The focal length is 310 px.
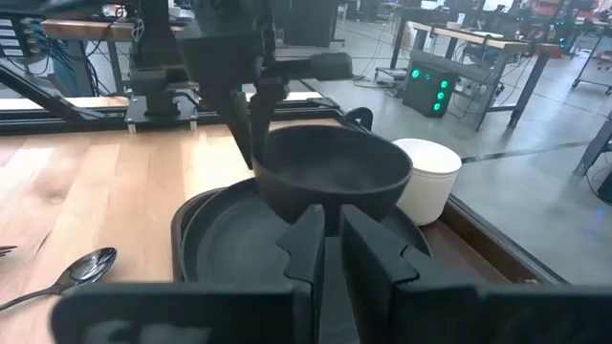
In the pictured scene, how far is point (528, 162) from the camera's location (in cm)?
265.3

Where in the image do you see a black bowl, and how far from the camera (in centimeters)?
(330,182), 32.4 centimeters

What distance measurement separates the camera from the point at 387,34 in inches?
177.17

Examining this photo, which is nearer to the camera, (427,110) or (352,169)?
(352,169)

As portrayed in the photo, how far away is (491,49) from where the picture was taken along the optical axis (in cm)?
305.3

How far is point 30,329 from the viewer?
9.83 inches

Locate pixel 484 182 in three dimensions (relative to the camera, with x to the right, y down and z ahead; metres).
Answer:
(1.327, 0.091, 2.285)

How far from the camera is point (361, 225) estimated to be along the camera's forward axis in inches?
3.32

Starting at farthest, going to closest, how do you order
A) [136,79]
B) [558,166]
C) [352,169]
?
[558,166], [352,169], [136,79]

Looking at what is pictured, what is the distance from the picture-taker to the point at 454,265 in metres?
0.35

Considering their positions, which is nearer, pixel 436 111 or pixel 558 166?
pixel 558 166

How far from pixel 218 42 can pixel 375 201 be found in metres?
0.16

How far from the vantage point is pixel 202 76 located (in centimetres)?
21.8

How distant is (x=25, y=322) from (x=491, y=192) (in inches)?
97.82

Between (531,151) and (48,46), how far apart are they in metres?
3.67

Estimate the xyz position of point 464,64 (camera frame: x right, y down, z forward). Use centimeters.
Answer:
(167.4, -112.1, 324.5)

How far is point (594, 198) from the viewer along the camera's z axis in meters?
2.24

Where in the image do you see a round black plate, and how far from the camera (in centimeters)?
(225, 249), 33.5 centimeters

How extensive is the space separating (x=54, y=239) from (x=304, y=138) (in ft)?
0.95
